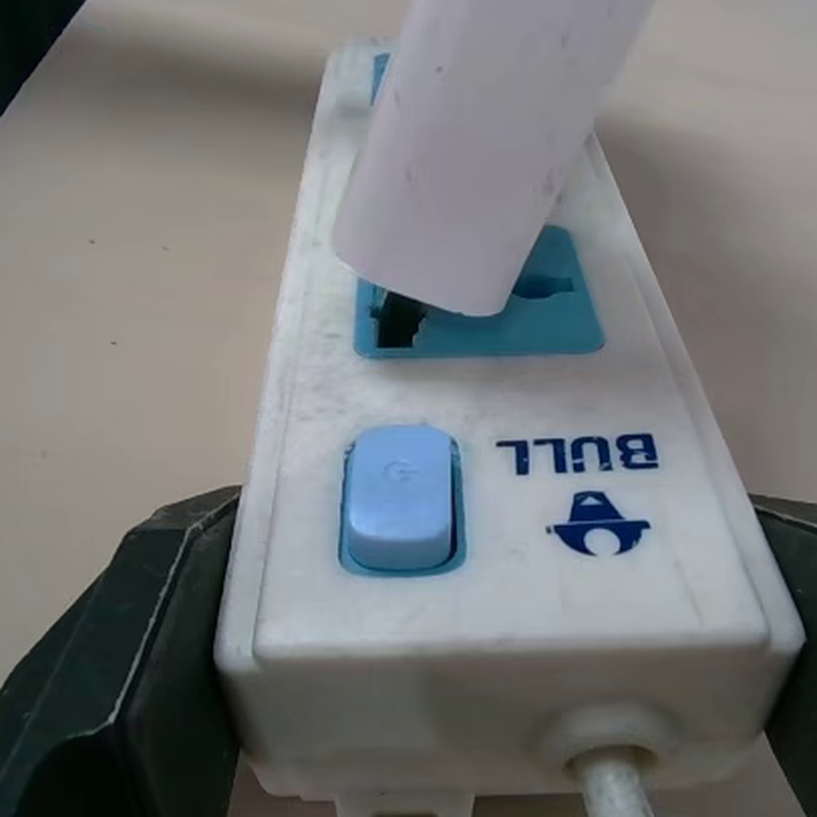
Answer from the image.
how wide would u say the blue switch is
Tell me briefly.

Best guess: 0.011 metres.

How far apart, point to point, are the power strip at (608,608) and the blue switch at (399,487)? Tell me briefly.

About 0.023 metres, straight-line.

